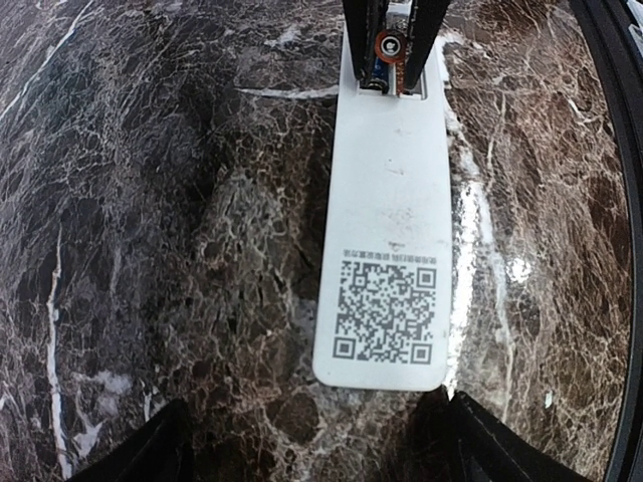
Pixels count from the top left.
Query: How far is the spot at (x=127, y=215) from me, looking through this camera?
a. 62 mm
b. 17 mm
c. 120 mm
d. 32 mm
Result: c
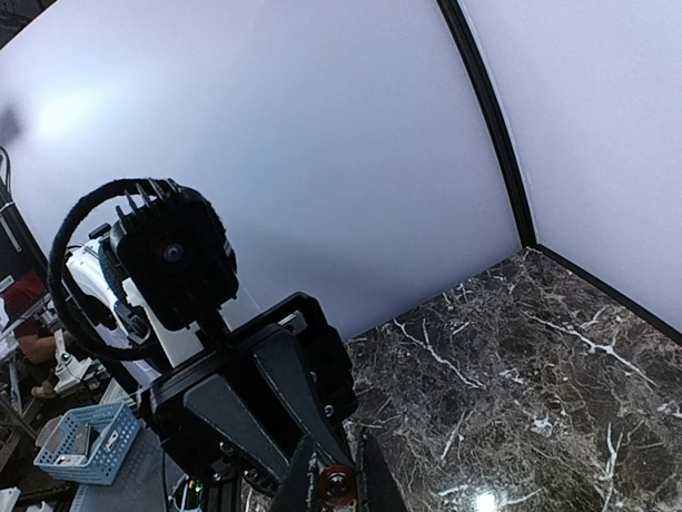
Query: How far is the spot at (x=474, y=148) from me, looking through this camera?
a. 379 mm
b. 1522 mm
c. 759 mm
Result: c
